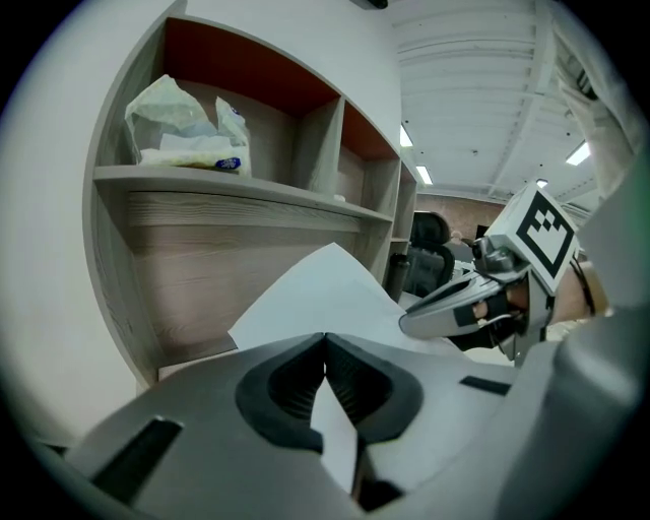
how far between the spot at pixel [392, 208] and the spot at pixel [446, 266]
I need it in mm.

404 mm

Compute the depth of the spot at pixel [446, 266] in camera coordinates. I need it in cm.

58.7 cm

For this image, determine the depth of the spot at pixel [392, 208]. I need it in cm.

46.3 cm

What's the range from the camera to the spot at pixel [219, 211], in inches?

9.1 in

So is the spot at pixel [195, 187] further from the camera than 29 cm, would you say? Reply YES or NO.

NO

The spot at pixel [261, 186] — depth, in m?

0.164 m

